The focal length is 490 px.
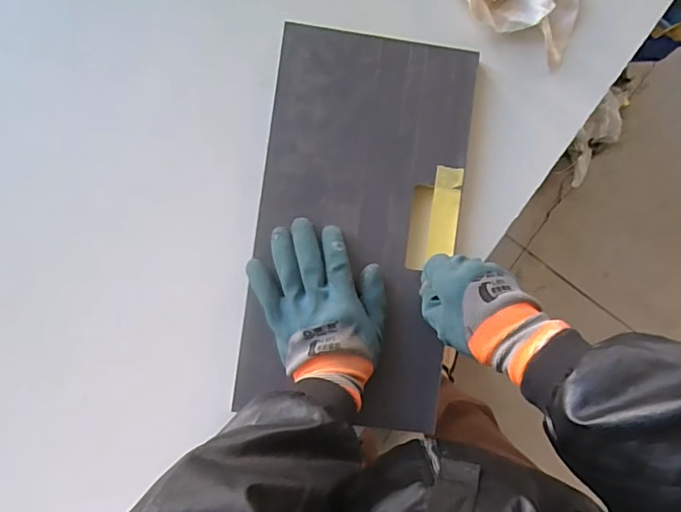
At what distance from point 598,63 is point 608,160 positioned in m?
0.987

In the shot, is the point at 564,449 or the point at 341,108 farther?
the point at 341,108

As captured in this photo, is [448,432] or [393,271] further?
[448,432]

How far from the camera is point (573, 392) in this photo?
1.138 ft

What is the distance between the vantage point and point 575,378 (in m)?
0.350

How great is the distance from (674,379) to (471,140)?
11.37 inches

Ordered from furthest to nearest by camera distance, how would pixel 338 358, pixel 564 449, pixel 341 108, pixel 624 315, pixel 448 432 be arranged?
pixel 624 315 > pixel 448 432 > pixel 341 108 > pixel 338 358 > pixel 564 449

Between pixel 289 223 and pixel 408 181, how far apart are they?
13.1 cm

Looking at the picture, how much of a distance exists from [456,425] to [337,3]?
2.059ft

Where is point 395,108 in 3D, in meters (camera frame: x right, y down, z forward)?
(0.057, -0.154, 0.515)

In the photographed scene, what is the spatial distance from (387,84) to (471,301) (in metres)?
0.245

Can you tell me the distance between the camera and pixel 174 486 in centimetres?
30.4

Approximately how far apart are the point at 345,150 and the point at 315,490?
12.53 inches

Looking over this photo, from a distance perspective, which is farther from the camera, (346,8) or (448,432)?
(448,432)

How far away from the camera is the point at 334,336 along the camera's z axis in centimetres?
45.6

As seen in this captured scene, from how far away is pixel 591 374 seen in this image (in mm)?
346

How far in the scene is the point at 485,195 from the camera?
20.54 inches

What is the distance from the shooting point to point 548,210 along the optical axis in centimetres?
132.5

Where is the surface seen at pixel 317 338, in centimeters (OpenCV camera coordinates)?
(-2.2, 7.6, 46.0)

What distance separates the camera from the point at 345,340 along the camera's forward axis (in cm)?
45.4

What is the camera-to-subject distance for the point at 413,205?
511 millimetres

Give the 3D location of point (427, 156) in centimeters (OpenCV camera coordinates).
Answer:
(9.1, -10.3, 51.2)

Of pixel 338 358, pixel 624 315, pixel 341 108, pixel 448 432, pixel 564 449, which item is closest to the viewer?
pixel 564 449
